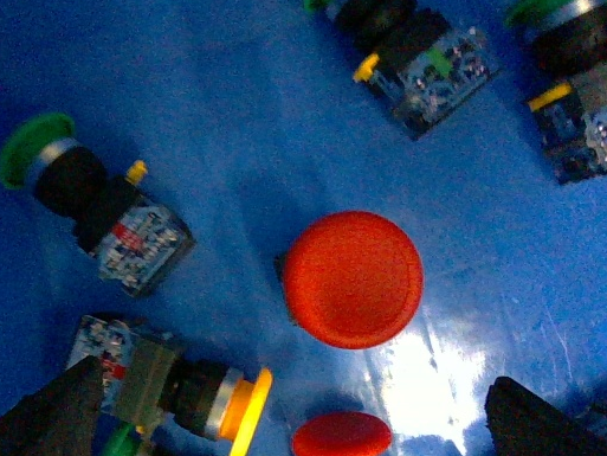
Query: To stop the smaller red button at <342, 440> from being pushed sideways into the yellow button at <246, 415>, which side of the smaller red button at <342, 440> should a stopper go on, right or left, as the camera sees it?
Result: left
Query: To make space for a caption beside the yellow button at <246, 415>, away from the smaller red button at <342, 440>, should the image be padded on the right or left edge?
Result: left
Query: If this photo were flipped upside down, would the smaller red button at <342, 440> appear below the big red cap at <354, 280>?
Result: no
Query: In a Cartesian frame with y pointing up over the image, would subtracting the y of the yellow button at <246, 415> from the y of the big red cap at <354, 280> give a positive or negative number?
Result: positive
